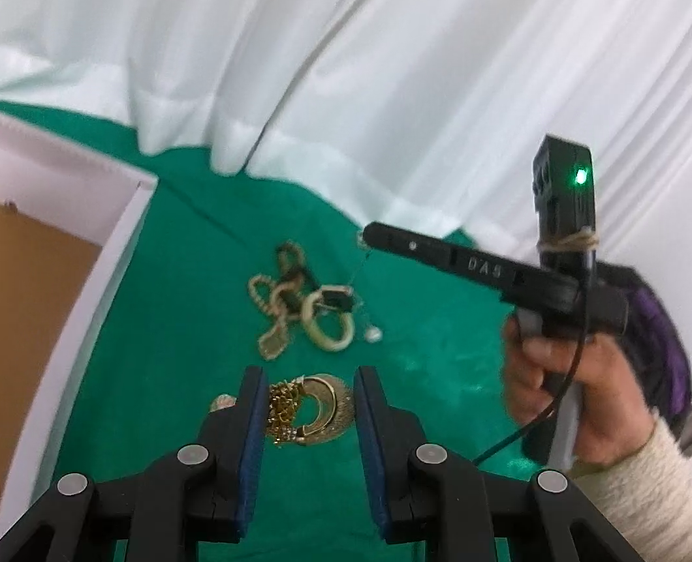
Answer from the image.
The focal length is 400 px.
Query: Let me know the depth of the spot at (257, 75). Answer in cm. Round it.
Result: ~52 cm
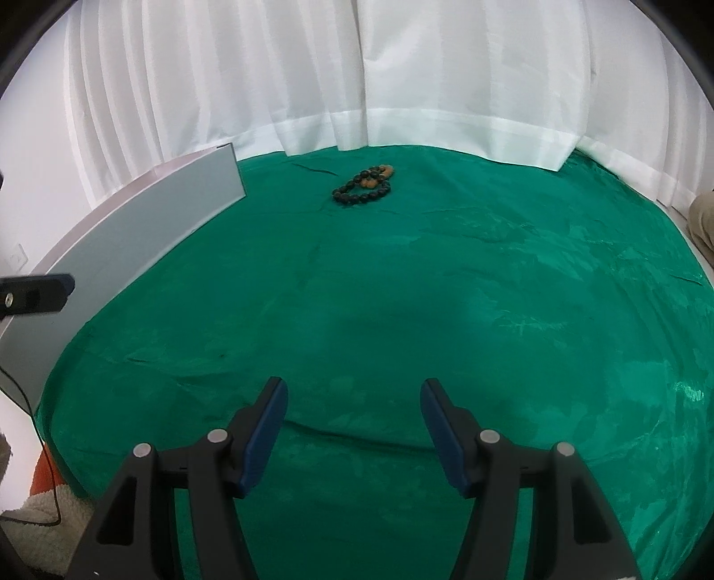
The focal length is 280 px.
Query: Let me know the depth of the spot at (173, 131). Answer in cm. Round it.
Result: ~55 cm
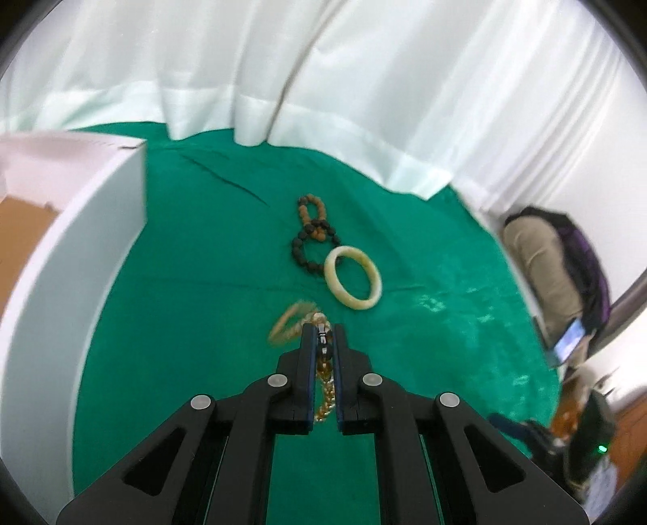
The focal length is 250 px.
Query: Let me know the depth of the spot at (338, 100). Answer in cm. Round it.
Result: ~40 cm
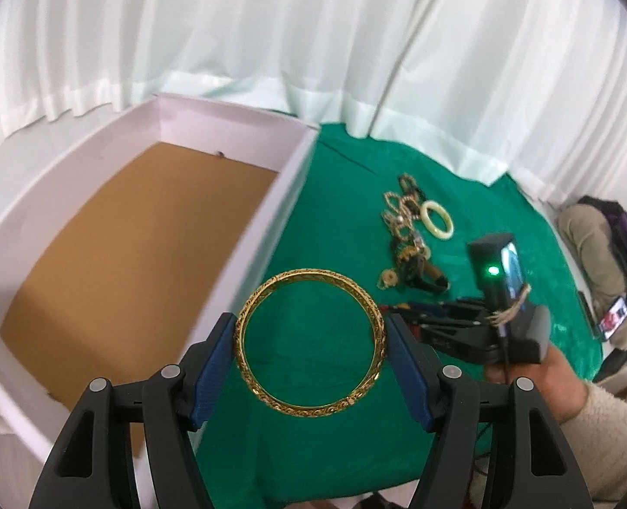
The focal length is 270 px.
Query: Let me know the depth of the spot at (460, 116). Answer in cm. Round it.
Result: ~55 cm
